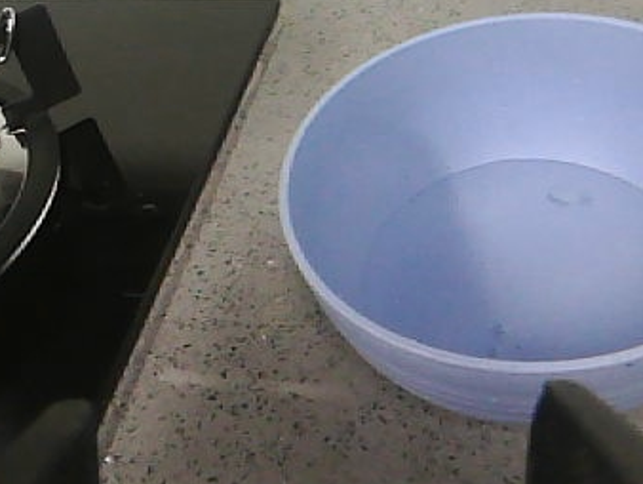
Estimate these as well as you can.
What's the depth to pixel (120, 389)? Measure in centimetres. 33.5cm
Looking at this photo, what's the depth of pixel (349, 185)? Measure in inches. 12.8in
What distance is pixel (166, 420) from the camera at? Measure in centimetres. 32.3cm
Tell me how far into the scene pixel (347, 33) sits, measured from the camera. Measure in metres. 0.458m
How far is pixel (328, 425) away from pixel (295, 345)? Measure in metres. 0.036m
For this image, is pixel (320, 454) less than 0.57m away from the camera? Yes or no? yes
